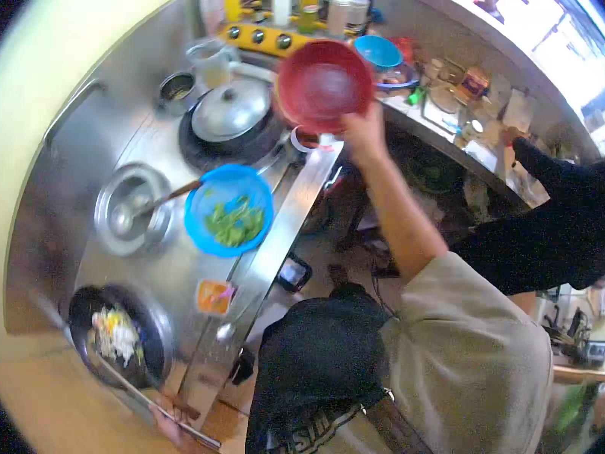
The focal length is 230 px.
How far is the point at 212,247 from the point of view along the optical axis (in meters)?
0.559

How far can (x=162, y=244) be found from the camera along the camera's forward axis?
24.20 inches

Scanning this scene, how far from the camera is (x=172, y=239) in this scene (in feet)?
2.115

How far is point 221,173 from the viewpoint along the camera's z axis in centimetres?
61.6

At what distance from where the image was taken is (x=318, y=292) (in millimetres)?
1246

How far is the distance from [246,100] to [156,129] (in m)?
0.463

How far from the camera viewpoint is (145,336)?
1.765 ft

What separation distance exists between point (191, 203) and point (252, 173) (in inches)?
7.84

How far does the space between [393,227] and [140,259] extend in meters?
0.690

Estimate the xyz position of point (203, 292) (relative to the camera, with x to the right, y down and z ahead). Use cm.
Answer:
(-28.2, 18.5, 60.3)

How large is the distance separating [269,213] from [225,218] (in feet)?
0.516

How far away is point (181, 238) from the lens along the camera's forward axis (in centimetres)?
66.7

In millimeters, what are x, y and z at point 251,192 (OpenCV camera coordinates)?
(-148, -101, 660)

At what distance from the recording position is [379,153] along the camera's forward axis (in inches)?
14.69

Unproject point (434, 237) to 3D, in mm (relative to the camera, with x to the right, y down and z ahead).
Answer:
(217, 17, 339)

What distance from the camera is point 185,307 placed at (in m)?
0.609
